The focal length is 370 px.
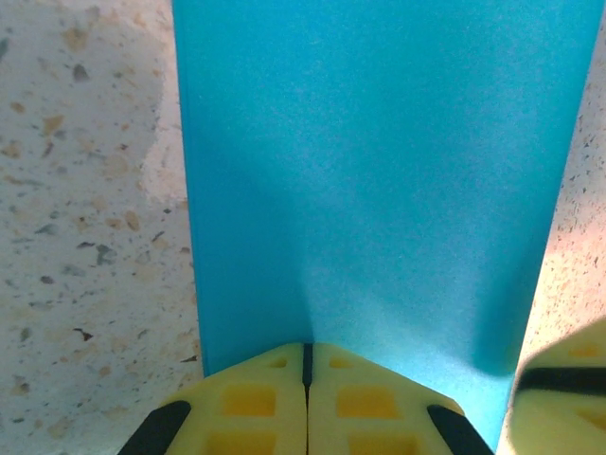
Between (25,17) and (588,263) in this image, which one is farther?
(588,263)

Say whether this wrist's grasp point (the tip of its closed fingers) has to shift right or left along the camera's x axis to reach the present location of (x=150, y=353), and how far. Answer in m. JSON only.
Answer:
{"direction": "left", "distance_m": 0.032}

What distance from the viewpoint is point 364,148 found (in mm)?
84

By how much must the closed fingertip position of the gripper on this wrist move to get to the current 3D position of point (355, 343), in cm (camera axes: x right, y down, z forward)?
(1.3, -0.2, 0.8)

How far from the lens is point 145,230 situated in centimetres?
6.6

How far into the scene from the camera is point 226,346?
3.20 inches

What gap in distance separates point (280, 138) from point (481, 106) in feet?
0.204

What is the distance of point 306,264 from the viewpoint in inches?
3.36

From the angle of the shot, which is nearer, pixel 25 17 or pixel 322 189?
pixel 25 17

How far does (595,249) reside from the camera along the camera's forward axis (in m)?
0.172

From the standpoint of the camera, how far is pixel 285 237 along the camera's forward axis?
81mm

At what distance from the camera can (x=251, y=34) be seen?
0.065 metres

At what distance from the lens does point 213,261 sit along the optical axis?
0.242ft

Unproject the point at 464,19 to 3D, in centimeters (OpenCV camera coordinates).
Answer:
(3.9, -5.0, 8.9)

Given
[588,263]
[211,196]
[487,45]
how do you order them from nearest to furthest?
1. [211,196]
2. [487,45]
3. [588,263]

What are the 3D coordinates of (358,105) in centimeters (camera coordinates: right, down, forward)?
(1.2, -2.6, 8.0)

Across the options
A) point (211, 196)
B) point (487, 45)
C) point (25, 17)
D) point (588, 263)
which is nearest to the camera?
point (25, 17)

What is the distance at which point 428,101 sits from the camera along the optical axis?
90 millimetres

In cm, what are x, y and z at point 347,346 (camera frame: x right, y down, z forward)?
(1.2, 3.2, 10.0)

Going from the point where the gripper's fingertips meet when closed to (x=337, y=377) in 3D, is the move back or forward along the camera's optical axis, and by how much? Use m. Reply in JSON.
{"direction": "back", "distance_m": 0.022}

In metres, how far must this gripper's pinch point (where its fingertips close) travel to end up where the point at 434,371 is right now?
0.054

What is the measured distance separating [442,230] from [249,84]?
0.069 meters

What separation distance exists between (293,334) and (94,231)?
50mm

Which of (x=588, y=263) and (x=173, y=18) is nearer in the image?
(x=173, y=18)

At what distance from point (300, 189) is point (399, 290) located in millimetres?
45

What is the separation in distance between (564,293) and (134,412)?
7.16 inches

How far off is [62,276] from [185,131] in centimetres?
3.2
